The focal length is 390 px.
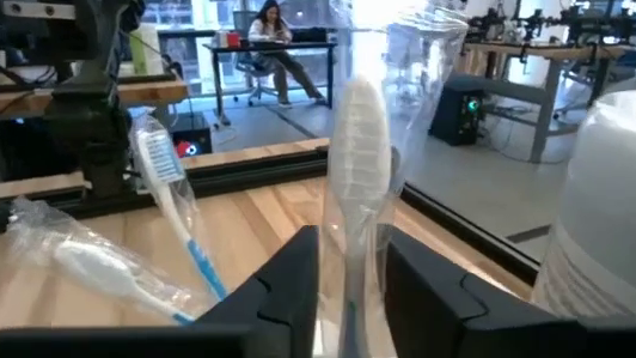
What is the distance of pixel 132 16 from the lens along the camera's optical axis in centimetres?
57.8

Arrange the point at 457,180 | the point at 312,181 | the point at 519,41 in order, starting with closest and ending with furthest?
the point at 312,181, the point at 457,180, the point at 519,41

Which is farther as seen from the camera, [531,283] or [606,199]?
[531,283]

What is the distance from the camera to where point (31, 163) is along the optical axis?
146.9 cm

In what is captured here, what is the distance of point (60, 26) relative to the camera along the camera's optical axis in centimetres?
27.9

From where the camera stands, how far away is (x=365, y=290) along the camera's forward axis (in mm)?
95

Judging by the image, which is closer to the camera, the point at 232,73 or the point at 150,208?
the point at 150,208

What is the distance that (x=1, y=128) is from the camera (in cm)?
130.8

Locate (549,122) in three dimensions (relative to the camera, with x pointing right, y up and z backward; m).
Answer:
(1.687, 0.410, -2.826)

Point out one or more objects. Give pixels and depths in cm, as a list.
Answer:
- wrapped toothbrush (358, 176): 9.8 cm

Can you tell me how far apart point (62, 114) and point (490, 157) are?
121.59 inches

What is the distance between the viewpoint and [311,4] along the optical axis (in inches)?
182.88

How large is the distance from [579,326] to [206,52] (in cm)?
438.4

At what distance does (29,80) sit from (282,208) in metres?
1.373

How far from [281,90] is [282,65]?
27.6cm

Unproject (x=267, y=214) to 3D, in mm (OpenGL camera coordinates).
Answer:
(-65, -46, -497)

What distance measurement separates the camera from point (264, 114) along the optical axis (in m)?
4.159

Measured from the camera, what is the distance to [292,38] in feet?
14.262
